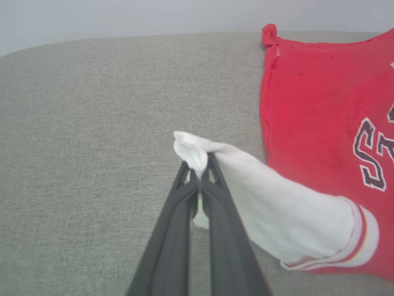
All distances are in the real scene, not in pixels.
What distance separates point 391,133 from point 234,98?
0.589 ft

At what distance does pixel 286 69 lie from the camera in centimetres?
27.5

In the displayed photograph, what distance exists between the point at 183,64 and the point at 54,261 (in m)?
0.268

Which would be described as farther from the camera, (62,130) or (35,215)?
(62,130)

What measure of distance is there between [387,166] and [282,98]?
130 millimetres

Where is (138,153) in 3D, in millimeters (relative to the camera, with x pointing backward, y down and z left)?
(-205, 6, 57)

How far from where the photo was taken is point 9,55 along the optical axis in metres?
0.365

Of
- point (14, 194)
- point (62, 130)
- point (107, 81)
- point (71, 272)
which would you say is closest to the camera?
point (71, 272)

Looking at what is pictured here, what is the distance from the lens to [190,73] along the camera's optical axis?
0.919 ft

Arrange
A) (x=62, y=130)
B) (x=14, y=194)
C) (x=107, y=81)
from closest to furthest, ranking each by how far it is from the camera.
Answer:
(x=14, y=194)
(x=62, y=130)
(x=107, y=81)

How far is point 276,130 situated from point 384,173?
0.362 feet

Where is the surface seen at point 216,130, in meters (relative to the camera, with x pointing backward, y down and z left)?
(-0.217, -0.019, -0.021)

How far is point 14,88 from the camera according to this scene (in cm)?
28.6

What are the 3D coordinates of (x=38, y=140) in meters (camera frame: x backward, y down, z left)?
(-0.222, -0.009, 0.170)

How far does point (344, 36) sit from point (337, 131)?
28.1 centimetres

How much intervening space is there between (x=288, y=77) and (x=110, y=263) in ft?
0.942

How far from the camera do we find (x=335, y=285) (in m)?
0.144

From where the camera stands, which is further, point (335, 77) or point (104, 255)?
point (335, 77)

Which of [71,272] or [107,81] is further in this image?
[107,81]

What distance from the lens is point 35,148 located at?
216 millimetres

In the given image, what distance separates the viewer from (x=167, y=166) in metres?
0.196

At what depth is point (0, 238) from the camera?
0.550 ft

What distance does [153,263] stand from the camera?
0.182ft
